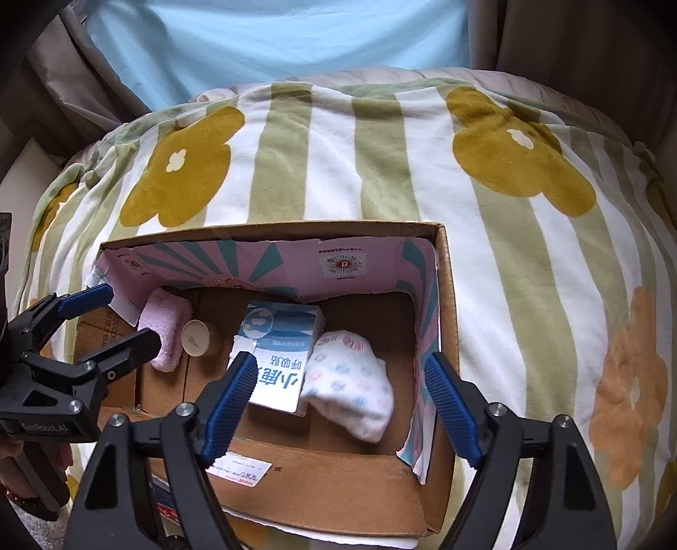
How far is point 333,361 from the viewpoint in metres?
0.177

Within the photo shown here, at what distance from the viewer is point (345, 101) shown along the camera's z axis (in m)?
0.343

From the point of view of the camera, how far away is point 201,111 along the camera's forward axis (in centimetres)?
37.6

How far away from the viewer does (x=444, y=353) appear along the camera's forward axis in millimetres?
113

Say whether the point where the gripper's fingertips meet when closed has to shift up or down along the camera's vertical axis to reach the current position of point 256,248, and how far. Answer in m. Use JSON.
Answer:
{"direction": "up", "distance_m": 0.063}

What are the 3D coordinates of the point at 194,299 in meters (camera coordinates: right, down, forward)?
(-0.156, 0.011, 0.250)

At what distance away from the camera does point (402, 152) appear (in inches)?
12.05

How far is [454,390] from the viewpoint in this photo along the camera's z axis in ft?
0.273

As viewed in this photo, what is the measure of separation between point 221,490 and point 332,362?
0.380 ft

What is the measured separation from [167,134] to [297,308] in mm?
517

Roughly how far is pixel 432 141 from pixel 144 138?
0.614 m

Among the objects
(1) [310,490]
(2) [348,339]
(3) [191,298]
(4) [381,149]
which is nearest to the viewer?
(1) [310,490]

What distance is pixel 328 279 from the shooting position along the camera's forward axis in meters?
0.194

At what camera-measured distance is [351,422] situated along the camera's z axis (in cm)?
16.3

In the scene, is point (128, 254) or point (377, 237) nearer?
point (377, 237)

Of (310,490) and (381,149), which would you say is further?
(381,149)

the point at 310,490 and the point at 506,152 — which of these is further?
the point at 506,152

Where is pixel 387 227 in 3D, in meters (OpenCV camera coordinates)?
(0.027, -0.034, 0.139)

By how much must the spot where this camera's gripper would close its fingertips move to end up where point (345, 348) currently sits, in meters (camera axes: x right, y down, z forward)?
(0.004, 0.006, 0.052)

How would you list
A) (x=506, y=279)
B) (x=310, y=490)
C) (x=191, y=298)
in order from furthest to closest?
(x=191, y=298)
(x=506, y=279)
(x=310, y=490)

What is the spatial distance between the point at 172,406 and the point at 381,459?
0.715ft

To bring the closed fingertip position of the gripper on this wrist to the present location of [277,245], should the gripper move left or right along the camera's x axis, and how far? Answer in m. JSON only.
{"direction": "left", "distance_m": 0.039}

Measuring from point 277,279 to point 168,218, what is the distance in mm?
249

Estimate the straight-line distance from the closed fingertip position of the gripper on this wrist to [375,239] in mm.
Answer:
70

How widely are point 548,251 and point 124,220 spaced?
609 millimetres

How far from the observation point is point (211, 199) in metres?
0.305

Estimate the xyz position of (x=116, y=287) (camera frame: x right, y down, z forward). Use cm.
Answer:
(-24.2, -0.2, 20.7)
